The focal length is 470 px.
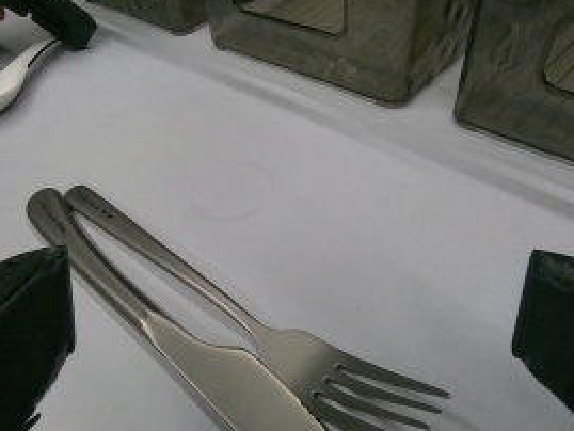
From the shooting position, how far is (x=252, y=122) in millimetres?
253

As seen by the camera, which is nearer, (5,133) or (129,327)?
(129,327)

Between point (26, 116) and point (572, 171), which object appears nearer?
point (572, 171)

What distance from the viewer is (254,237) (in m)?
0.194

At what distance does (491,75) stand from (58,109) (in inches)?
9.63

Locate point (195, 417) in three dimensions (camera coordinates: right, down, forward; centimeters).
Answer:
(-2.9, 6.4, 14.3)

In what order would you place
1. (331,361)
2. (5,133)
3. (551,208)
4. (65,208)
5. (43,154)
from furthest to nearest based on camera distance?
(5,133) → (43,154) → (65,208) → (551,208) → (331,361)

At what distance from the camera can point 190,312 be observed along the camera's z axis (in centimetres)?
17.1

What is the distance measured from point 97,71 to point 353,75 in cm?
18.0

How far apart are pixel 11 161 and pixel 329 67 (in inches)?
7.36

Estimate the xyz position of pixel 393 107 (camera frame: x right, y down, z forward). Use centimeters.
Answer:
(5.5, -5.6, 24.9)

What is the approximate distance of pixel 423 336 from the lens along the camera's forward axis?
157 mm

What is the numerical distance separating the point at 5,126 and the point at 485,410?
0.294m

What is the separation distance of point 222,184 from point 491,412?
0.141m

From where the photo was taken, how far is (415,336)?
0.158 metres

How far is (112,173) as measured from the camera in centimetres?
23.3

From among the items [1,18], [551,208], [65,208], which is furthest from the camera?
[1,18]

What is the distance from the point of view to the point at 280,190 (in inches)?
8.39

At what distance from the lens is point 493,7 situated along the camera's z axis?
19.7cm

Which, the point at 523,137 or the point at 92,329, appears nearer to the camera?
the point at 92,329

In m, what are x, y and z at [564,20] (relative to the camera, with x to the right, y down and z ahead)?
(0.103, -0.073, 0.184)

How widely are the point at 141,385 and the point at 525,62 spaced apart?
195 mm

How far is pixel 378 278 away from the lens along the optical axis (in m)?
0.175
